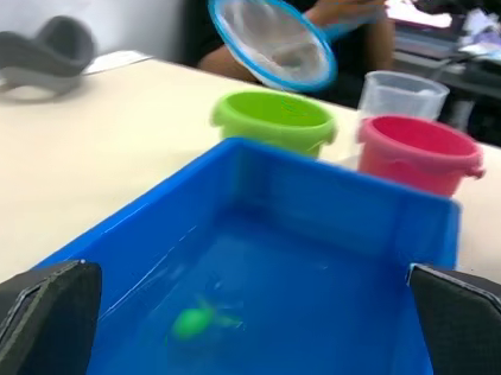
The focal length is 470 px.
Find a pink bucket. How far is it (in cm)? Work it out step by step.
Pixel: (418, 153)
Opposite edges: (358, 137), (483, 170)
Size in pixels = √((483 − 358)² + (170 − 137)²) = 129 px
Real size ≈ 11.7 cm
Depth = focal length × real size / size in pixels = 470 × 11.7 / 129 = 42.6 cm
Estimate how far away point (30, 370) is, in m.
0.063
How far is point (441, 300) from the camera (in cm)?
8.9
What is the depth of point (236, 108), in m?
0.477
